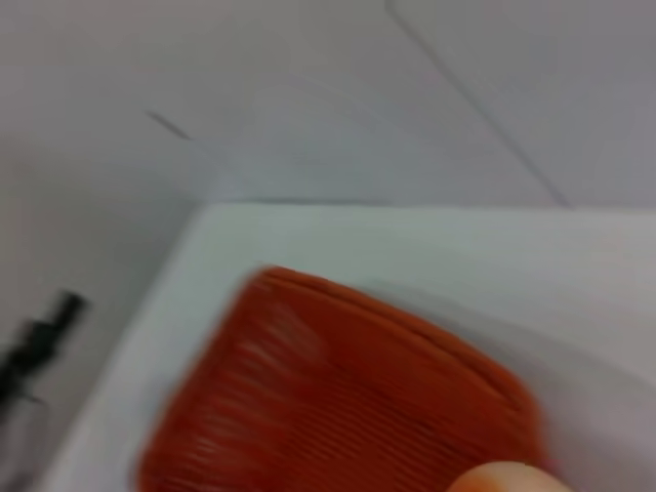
Prompt: How much distance separates the camera from pixel (142,281) in cm? Round it. Write numbers in words.
Response: ninety-six centimetres

Prompt: is pixel (18,301) nearer to camera compared to the basket @ (338,399)
Write 1 for yes and 0 for no.
Response: 0

Prompt: Which is farther from the spot the photo was taken from, pixel (201,377) or pixel (195,237)?
Response: pixel (195,237)

Prompt: Depth to pixel (287,226), please. In cm, please. Round it. Write numbers in words.
Response: sixty-eight centimetres

Prompt: am i right that pixel (145,71) is further from camera than pixel (301,90)
Write 1 for yes and 0 for no.
Response: 1

